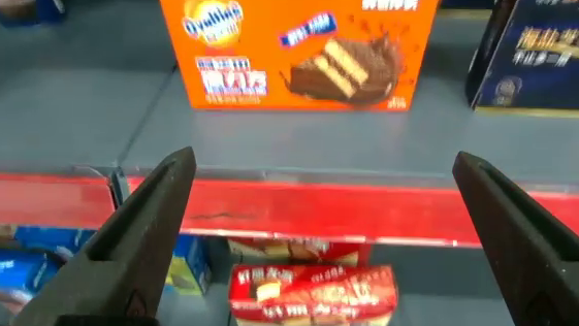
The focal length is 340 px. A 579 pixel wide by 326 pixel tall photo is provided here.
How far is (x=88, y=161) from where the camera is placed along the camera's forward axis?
0.802 feet

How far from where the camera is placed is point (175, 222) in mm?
103

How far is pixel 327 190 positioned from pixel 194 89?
0.129m

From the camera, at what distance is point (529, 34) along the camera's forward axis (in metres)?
0.215

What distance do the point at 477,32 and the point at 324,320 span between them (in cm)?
42.7

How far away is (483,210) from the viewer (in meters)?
0.100

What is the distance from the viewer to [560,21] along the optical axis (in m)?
0.207

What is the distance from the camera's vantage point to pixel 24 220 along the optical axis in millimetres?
250

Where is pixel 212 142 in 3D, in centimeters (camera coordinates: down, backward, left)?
(-1.5, -24.8, 5.6)

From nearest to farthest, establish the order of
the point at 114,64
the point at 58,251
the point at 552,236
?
the point at 552,236
the point at 114,64
the point at 58,251

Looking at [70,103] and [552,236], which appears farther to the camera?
[70,103]

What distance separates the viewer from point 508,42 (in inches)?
8.67

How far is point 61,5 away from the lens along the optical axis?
40.3cm

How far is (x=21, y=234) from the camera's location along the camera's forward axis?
0.546 m

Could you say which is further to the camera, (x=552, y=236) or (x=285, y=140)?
(x=285, y=140)

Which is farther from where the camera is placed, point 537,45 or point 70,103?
point 70,103

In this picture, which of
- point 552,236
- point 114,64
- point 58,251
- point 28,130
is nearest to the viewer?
point 552,236

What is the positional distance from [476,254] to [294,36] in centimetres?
55.9

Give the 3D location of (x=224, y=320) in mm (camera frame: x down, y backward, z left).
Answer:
(257, -551, 106)

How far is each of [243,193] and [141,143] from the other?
9.0 cm

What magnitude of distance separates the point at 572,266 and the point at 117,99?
12.39 inches

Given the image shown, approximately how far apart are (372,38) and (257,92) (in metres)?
0.092

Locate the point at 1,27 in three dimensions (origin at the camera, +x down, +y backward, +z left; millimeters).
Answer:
(-153, -395, 323)
